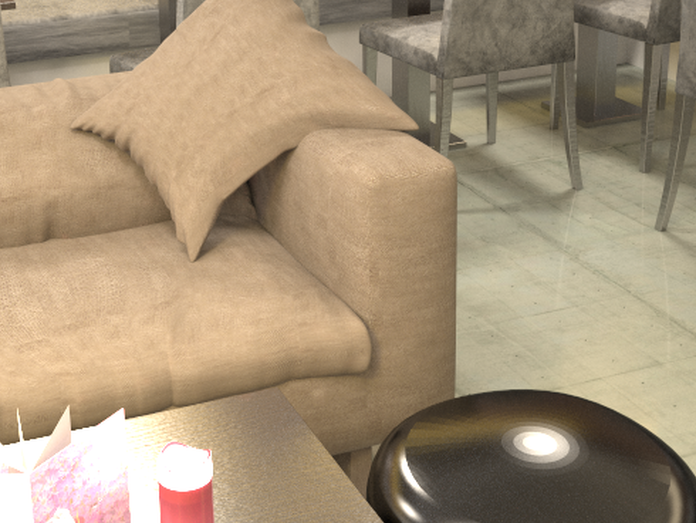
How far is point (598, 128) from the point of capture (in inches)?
165

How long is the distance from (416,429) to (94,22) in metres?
2.50

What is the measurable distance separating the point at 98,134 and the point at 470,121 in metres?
2.14

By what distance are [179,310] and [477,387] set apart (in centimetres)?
82

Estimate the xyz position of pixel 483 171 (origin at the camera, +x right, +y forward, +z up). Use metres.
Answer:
(0.41, 3.84, 0.27)

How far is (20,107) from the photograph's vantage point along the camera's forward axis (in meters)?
2.32

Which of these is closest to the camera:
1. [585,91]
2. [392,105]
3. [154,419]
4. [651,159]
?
[154,419]

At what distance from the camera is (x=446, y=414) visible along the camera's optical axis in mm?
1754

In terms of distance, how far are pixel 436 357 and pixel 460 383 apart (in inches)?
19.9

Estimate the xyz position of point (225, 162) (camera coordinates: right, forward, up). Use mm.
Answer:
(-219, 2249, 175)

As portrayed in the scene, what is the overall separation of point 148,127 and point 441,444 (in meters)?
0.88

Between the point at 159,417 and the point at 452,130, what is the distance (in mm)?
2574

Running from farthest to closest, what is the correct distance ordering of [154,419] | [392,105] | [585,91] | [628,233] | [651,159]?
[585,91] → [651,159] → [628,233] → [392,105] → [154,419]

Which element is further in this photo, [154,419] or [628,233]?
[628,233]

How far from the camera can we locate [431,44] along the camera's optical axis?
3460mm

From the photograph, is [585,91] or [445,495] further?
[585,91]

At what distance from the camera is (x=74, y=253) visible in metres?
2.30

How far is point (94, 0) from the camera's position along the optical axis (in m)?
4.00

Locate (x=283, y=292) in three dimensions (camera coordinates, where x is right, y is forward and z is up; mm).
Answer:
(-110, 2159, -51)

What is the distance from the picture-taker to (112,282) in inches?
86.2

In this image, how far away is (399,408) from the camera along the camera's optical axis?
7.29ft

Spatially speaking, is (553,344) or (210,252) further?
(553,344)

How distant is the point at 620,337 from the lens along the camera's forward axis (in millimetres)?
2894
